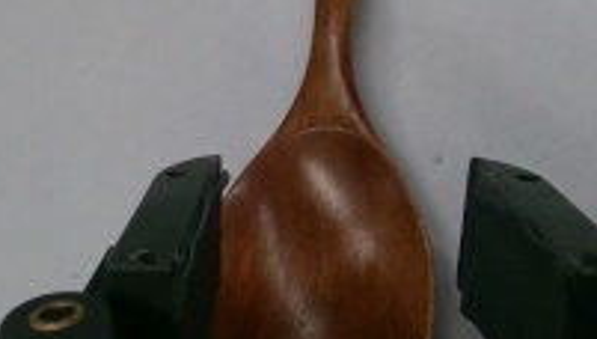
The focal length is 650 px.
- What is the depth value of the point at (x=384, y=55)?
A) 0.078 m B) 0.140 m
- B) 0.140 m
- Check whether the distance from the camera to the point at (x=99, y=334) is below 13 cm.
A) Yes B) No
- A) Yes
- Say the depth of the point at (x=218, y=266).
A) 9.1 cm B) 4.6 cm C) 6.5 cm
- A) 9.1 cm
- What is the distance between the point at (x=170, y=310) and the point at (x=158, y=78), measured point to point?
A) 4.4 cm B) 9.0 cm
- B) 9.0 cm
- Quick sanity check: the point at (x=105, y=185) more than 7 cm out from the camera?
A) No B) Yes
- B) Yes
